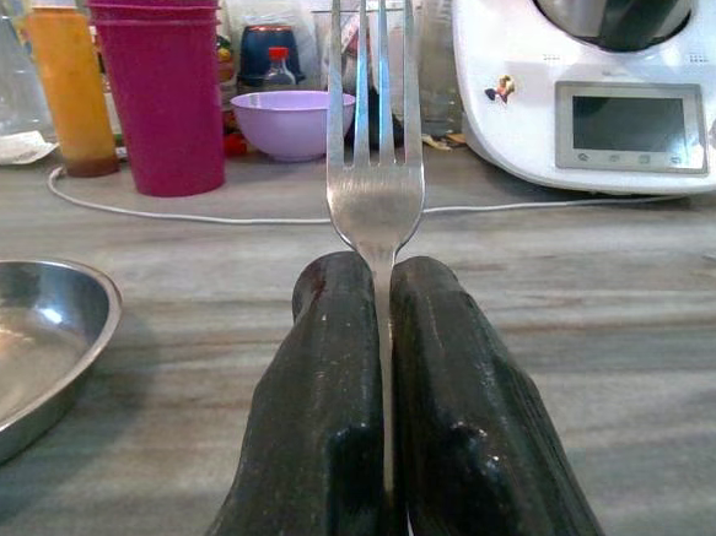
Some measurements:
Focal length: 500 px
Report the depth value at pixel column 623, row 86. No need to be exact. Reply in plain English.
Depth: 431 millimetres.
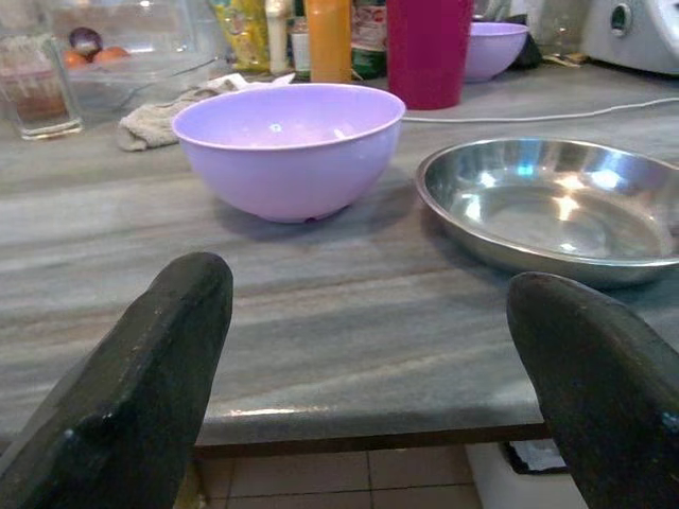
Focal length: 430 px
Report the depth value at pixel column 271, row 138. No need to be exact. Reply in plain English.
Depth: 320 millimetres.
